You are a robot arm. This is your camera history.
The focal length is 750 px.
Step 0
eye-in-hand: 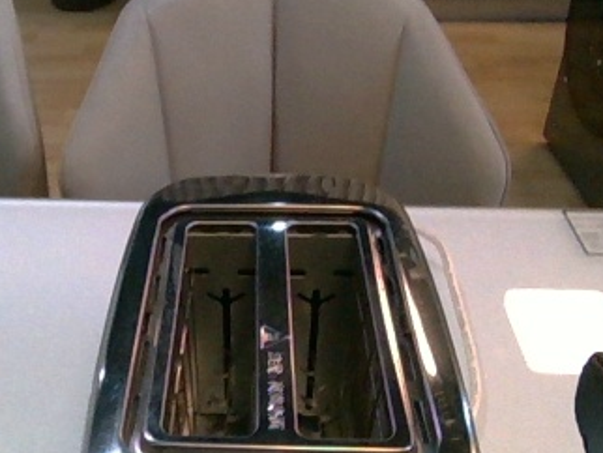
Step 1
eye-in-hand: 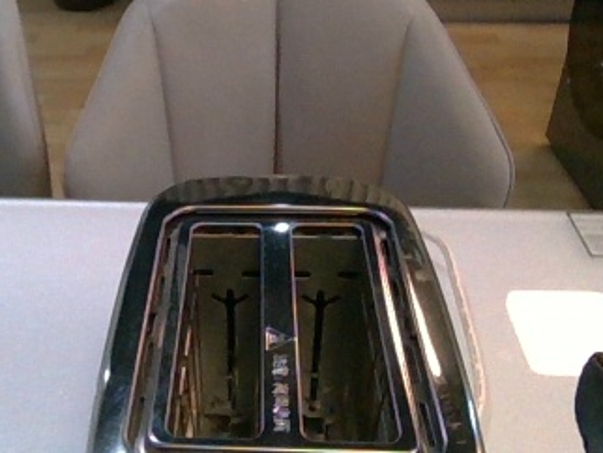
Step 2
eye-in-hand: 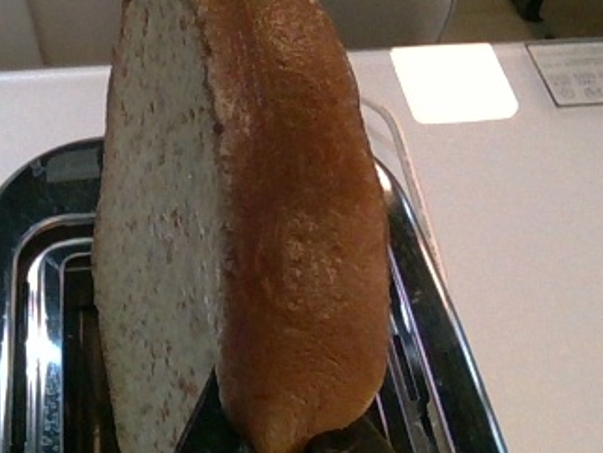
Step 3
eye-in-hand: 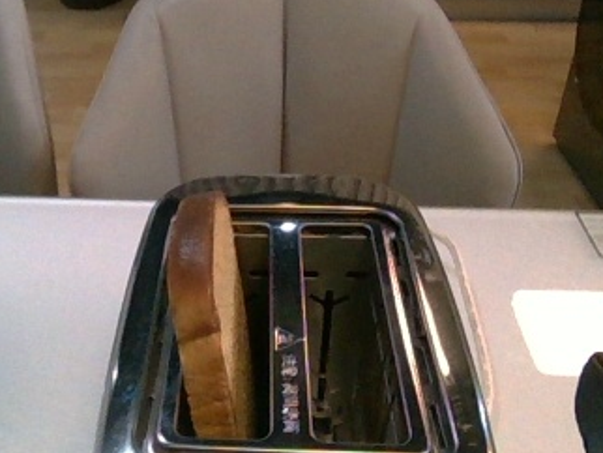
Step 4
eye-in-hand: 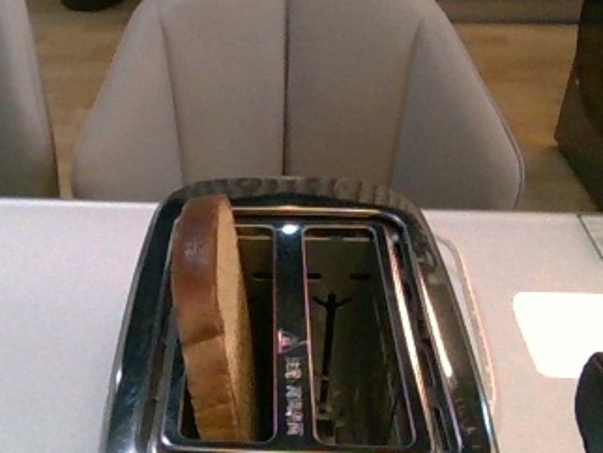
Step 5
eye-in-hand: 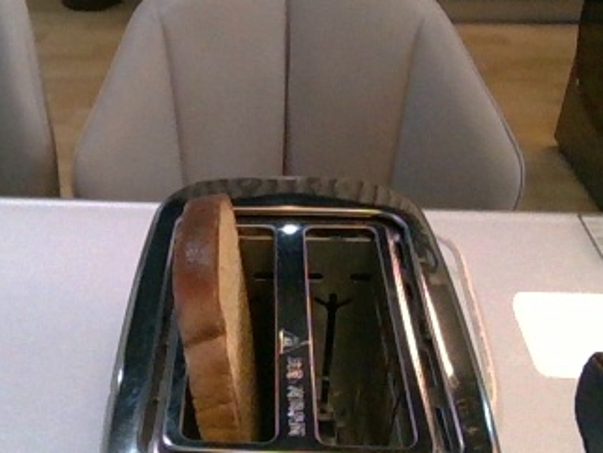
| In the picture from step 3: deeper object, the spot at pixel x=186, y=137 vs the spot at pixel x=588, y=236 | the spot at pixel x=186, y=137 |
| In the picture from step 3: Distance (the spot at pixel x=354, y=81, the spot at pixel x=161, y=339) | 0.62 metres |
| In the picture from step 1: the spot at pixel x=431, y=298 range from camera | 0.35 metres |
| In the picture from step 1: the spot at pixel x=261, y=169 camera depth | 0.91 metres |
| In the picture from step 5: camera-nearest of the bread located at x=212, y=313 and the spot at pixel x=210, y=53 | the bread located at x=212, y=313 |
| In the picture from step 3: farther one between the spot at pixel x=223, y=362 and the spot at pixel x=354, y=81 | the spot at pixel x=354, y=81 |
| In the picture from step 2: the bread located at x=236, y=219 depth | 0.08 metres |
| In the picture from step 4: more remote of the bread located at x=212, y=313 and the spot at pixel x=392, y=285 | the spot at pixel x=392, y=285 |
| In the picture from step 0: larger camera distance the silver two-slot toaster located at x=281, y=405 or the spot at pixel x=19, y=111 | the spot at pixel x=19, y=111 |
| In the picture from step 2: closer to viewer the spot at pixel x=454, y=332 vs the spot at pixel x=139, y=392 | the spot at pixel x=139, y=392 |
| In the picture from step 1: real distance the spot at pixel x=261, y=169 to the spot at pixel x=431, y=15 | 0.26 metres |
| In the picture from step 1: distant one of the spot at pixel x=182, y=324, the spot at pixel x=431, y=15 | the spot at pixel x=431, y=15 |
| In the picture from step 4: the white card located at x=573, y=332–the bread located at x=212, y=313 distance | 0.43 metres |
